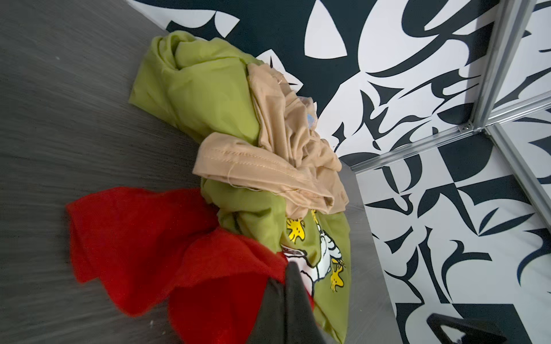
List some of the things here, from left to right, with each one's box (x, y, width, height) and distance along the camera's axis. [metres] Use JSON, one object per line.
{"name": "green shirt", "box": [129, 31, 222, 312], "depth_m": 0.155}
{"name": "beige cloth", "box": [193, 64, 155, 155], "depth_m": 0.217}

